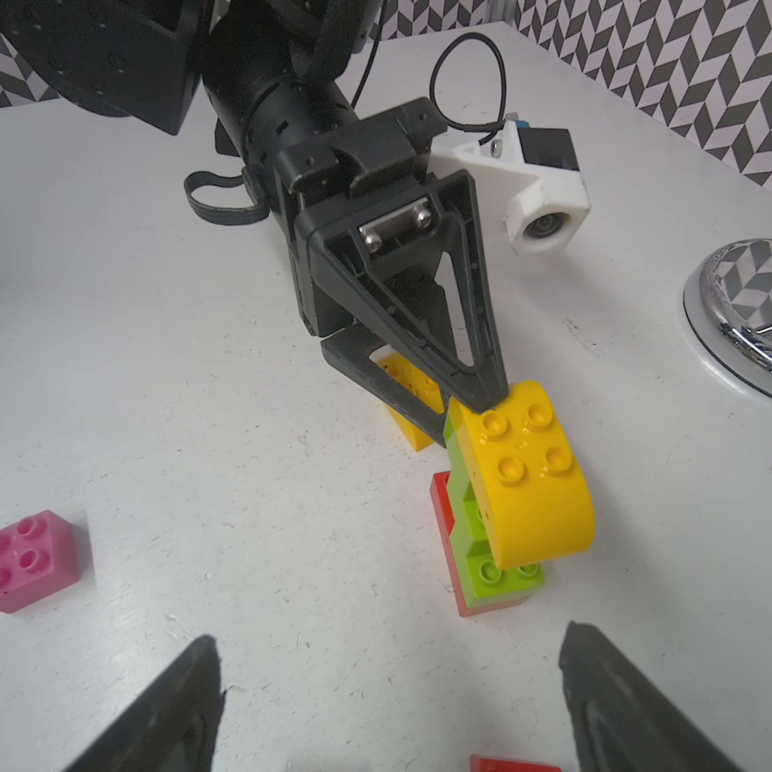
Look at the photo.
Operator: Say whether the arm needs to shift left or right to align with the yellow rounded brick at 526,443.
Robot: Right.
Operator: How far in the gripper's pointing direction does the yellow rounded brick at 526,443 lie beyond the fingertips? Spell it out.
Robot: Six centimetres.
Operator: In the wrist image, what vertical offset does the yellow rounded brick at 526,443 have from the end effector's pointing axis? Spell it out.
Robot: One centimetre up.
